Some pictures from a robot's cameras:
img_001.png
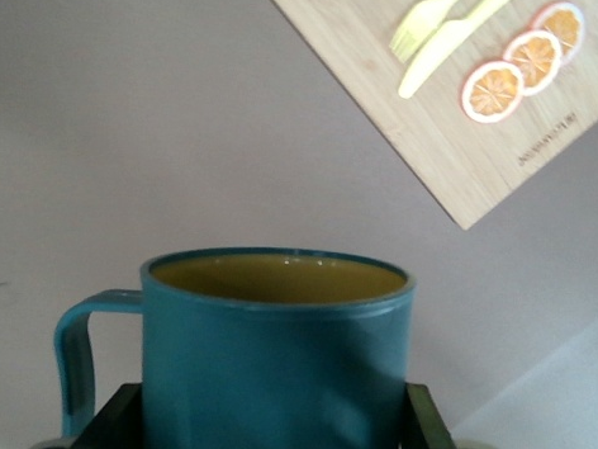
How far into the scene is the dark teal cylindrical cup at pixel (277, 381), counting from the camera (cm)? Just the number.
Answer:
10.4
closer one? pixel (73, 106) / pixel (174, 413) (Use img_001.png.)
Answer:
pixel (174, 413)
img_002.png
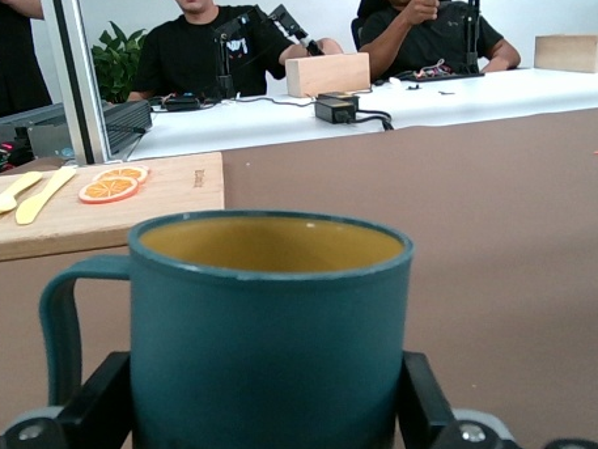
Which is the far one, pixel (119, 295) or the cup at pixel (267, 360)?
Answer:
pixel (119, 295)
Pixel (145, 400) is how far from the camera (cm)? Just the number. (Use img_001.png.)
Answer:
12.6
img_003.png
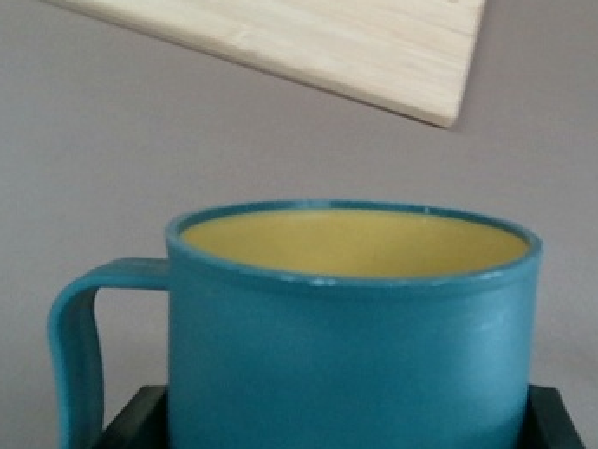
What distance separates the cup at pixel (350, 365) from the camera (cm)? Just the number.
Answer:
10.6
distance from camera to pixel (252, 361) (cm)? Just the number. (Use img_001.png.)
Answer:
10.3
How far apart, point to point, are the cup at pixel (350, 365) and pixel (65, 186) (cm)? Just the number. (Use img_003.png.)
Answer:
33.1
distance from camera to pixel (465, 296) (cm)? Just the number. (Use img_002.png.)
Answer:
29.8
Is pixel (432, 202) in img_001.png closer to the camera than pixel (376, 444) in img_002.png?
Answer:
nope
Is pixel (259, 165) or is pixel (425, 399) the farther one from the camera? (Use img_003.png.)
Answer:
pixel (259, 165)
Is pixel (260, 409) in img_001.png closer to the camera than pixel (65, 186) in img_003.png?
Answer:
yep
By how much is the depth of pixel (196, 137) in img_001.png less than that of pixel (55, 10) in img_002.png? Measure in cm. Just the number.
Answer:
16.9
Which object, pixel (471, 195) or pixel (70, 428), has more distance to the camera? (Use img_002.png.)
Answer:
pixel (471, 195)
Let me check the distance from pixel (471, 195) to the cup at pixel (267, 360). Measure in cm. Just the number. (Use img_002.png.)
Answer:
39.6
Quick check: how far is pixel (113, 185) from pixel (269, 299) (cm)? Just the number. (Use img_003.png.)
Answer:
31.8
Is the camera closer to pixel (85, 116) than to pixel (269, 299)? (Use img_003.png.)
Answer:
nope
